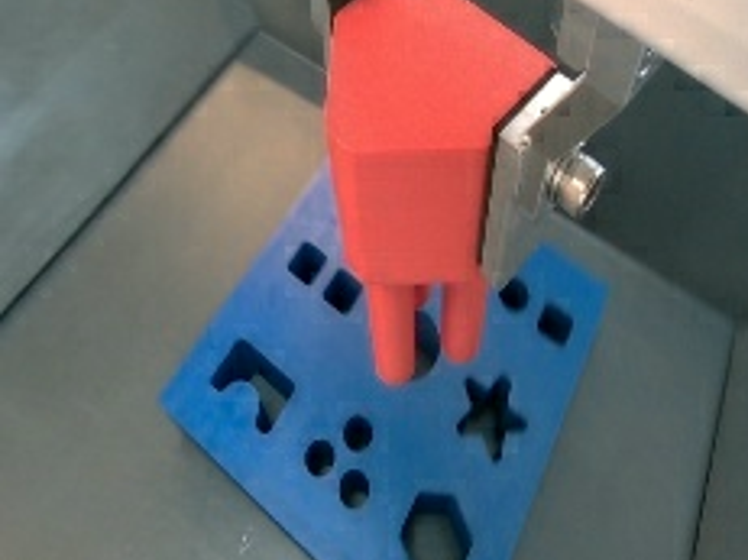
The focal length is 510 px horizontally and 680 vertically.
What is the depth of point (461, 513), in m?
0.313
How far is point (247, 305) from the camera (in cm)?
35.9
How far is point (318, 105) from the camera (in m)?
0.502
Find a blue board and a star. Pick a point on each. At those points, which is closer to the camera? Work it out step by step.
Blue board: pixel (416, 496), depth ≈ 31.4 cm
Star: pixel (490, 415), depth ≈ 37.7 cm
Compare the depths: 31.4 < 37.7
Answer: blue board
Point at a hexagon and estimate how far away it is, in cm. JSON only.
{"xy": [435, 538], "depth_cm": 34.5}
